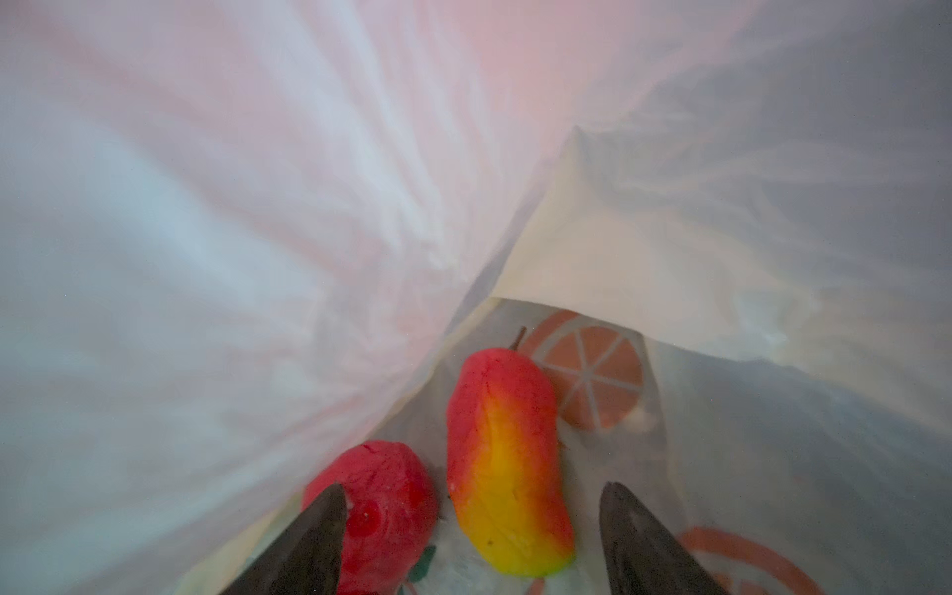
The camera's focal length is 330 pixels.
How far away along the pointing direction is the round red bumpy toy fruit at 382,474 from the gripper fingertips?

36 millimetres.

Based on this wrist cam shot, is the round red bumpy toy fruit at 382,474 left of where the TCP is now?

Yes.

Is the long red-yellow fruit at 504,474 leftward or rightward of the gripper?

Right.

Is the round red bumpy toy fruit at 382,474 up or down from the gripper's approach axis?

Down.

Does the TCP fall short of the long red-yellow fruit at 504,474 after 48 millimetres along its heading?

No.

